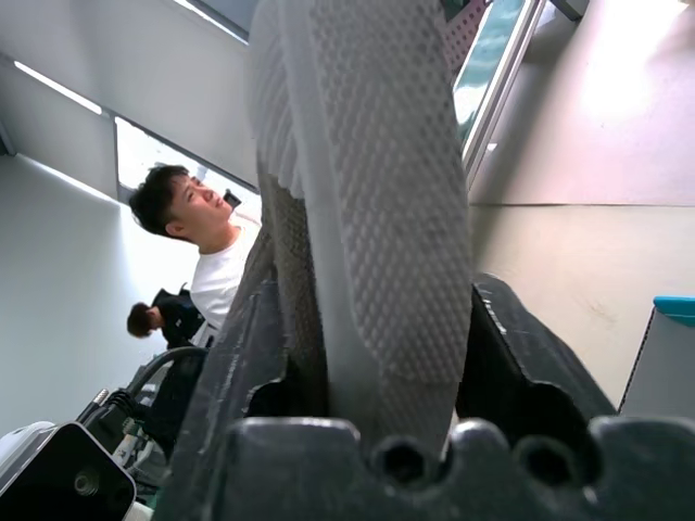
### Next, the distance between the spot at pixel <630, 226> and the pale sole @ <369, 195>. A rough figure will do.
30 centimeters.

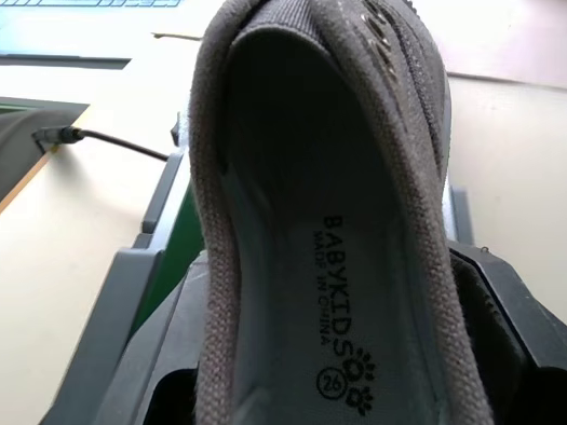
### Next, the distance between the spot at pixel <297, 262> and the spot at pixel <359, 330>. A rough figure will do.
2 centimeters.

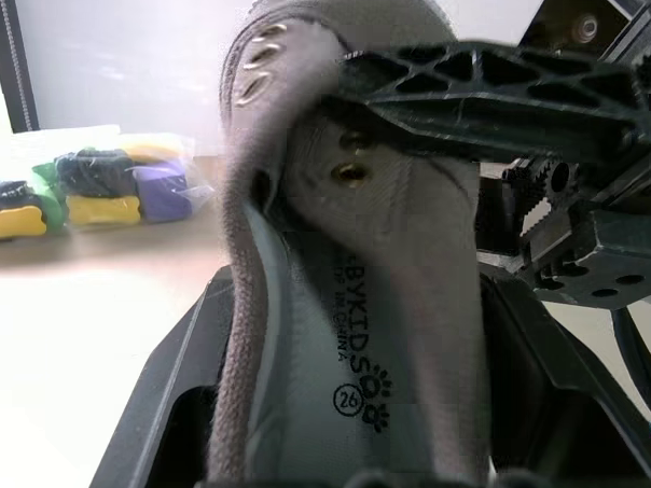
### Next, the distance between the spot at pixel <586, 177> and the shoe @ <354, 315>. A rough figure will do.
5 centimeters.

